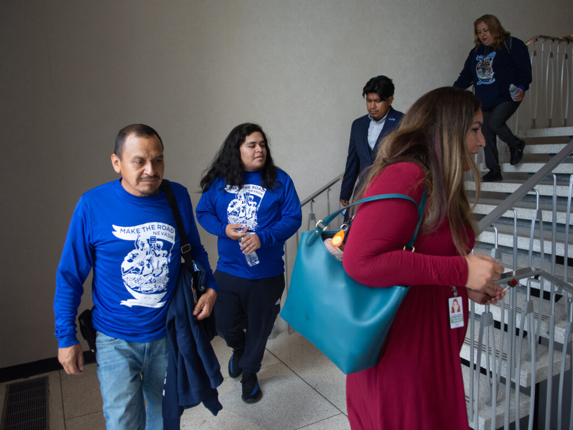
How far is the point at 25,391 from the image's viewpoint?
2.98 metres

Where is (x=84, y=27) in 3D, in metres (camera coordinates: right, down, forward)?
(-1.43, -1.33, 3.10)

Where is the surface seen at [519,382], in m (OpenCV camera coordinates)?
(1.25, 0.90, 2.36)

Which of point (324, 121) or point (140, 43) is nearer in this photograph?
point (140, 43)

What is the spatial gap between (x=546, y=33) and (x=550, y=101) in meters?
0.88

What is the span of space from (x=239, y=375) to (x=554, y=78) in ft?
18.9

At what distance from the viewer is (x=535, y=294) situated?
10.7 feet

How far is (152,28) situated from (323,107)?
162cm

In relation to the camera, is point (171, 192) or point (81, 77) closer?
point (171, 192)

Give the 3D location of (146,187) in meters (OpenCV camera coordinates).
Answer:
(-0.49, -0.10, 1.55)

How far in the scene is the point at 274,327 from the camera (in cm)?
387

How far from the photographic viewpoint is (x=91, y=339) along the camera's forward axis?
5.25 ft

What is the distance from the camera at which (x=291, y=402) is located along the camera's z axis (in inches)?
109

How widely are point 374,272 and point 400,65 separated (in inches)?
158

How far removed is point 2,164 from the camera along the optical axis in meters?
2.97

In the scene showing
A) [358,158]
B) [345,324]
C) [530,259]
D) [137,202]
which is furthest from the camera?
[358,158]

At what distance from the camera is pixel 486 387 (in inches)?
106

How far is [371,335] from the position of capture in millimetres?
1020

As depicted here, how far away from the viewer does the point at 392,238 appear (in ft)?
3.21

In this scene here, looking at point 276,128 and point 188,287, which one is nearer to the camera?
point 188,287

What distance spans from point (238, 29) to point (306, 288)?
3071 millimetres

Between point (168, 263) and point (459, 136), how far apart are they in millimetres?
1093

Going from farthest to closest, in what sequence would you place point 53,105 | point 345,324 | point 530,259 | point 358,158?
point 358,158 → point 53,105 → point 530,259 → point 345,324
